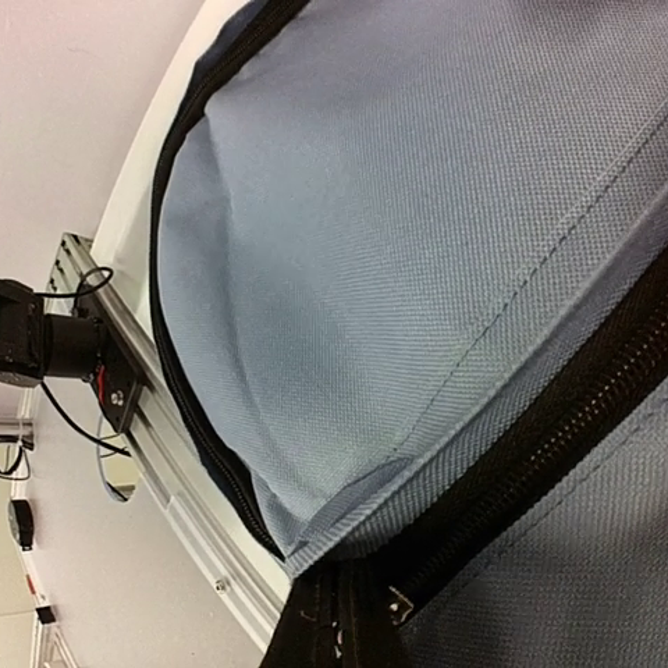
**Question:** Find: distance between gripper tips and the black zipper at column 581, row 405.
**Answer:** That's about 0.060 m.

